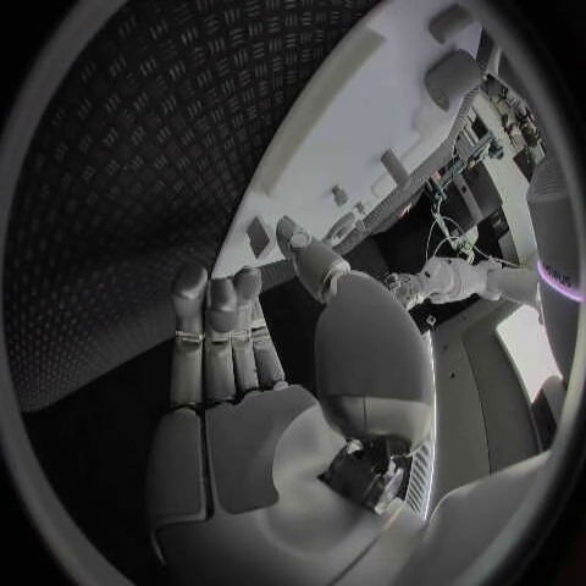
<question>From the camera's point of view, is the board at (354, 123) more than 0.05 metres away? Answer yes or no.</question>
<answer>Yes</answer>
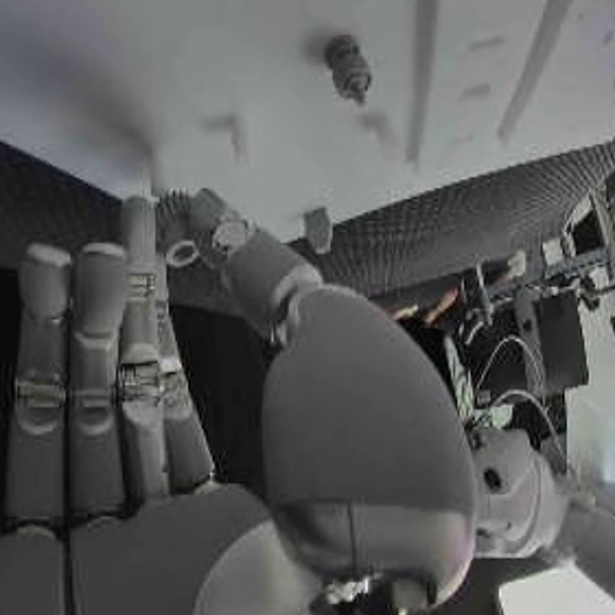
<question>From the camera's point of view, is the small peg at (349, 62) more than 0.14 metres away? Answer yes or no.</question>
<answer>No</answer>
